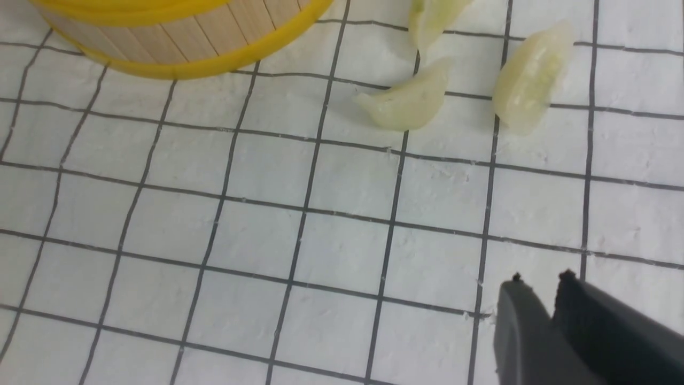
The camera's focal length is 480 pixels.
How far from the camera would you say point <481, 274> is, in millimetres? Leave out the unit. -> 246
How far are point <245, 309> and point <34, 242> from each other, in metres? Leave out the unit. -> 0.134
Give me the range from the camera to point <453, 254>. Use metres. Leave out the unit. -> 0.251
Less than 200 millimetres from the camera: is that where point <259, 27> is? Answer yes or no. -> No.
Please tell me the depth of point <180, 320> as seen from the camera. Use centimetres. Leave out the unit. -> 25.8
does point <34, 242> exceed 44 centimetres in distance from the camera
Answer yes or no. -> No.
